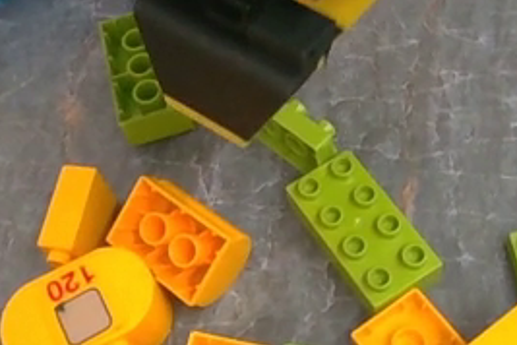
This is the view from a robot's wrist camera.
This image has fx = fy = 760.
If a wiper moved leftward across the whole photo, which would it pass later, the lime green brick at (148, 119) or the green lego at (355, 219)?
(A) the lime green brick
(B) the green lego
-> A
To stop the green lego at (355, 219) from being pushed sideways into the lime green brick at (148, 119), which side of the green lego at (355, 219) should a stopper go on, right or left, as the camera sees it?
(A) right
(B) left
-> B
